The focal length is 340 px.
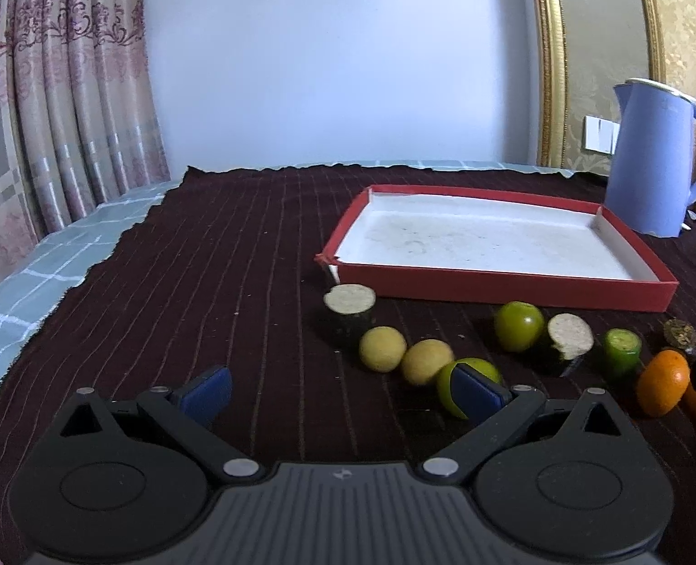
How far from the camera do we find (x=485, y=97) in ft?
2.50

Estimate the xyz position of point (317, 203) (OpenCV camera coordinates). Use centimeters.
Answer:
(-4.2, -11.0, 46.2)

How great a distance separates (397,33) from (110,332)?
2.999 feet

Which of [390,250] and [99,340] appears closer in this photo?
[99,340]

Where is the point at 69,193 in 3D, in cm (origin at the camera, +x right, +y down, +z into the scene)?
(-73.5, -23.8, 65.2)

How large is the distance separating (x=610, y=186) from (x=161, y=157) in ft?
4.23

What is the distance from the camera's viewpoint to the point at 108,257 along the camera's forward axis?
38.1cm

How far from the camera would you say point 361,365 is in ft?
0.68

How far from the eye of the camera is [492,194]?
37.4 centimetres

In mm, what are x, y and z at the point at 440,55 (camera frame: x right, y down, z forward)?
(245, -597, 727)

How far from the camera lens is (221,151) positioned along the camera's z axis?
1.00m

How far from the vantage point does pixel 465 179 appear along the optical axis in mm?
540

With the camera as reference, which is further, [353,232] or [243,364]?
[353,232]

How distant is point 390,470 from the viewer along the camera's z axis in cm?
5.9

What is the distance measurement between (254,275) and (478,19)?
87.4 centimetres

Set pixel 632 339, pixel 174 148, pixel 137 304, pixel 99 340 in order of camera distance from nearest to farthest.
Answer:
pixel 632 339 < pixel 99 340 < pixel 137 304 < pixel 174 148

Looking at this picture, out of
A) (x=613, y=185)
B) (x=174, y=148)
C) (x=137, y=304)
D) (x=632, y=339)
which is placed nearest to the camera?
(x=632, y=339)

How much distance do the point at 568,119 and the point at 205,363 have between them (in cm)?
90.1

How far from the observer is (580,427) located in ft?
0.21

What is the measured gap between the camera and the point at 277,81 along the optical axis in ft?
2.80

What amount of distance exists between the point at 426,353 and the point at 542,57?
0.82 metres

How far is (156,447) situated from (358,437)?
0.12 m

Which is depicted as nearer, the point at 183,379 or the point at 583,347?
the point at 583,347
